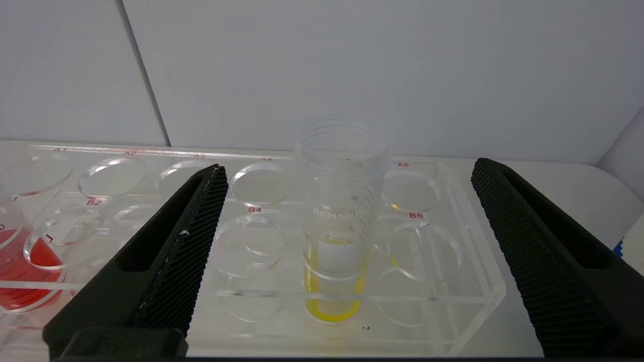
Can you tell how far point (336, 97) is from the camera?
Answer:
26.1 centimeters
Point (551, 171) is how far from the camera?
Answer:
29.2 centimeters
How far is point (473, 68) located from point (336, 97)?
Answer:
10.5 centimeters
How far back from the lens is point (481, 58)?
Answer:
23.9 centimeters
Distance of point (388, 26) relative to point (374, 111)?
Answer:
6.6 centimeters
